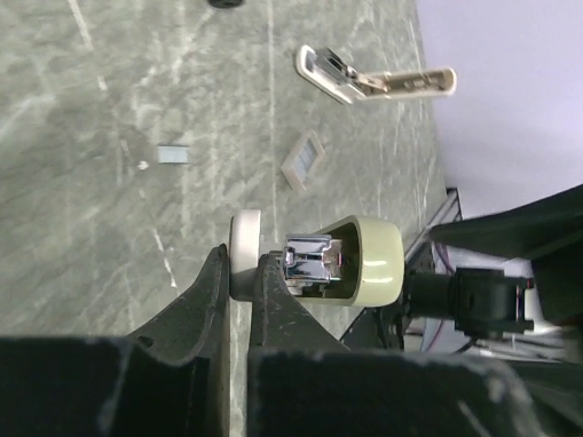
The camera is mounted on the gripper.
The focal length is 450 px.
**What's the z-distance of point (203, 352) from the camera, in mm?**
69 millimeters

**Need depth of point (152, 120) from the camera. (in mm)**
298 millimeters

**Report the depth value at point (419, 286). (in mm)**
601 millimeters

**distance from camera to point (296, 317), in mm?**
92 millimeters

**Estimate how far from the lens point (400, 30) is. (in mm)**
652 millimeters

